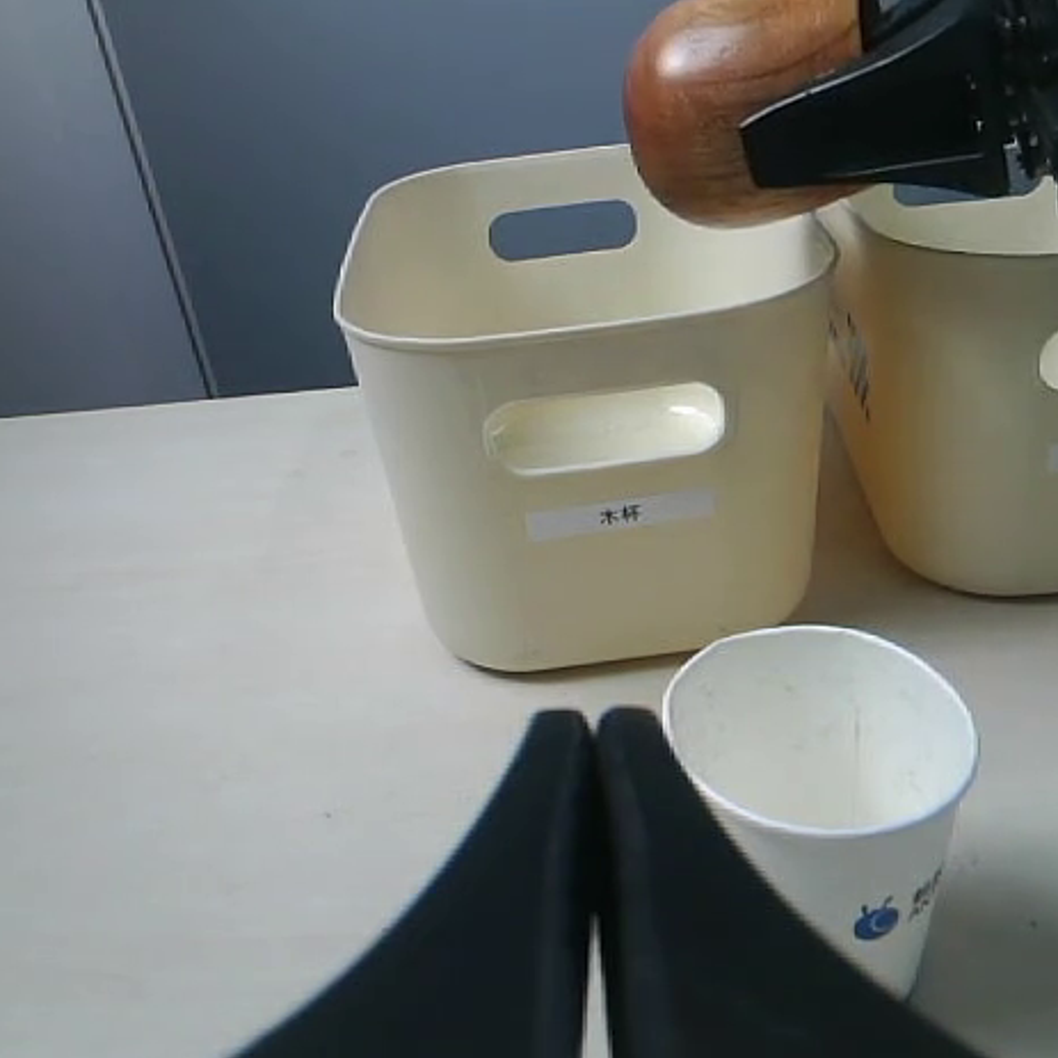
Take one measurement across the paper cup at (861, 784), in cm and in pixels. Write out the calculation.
Actual size ~ 8.1 cm
Endpoints: (718, 642), (943, 866)
Size in pixels = sqrt((943 - 718)**2 + (866 - 642)**2) = 317 px
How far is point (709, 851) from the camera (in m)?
0.086
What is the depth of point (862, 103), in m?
0.290
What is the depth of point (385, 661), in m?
0.479
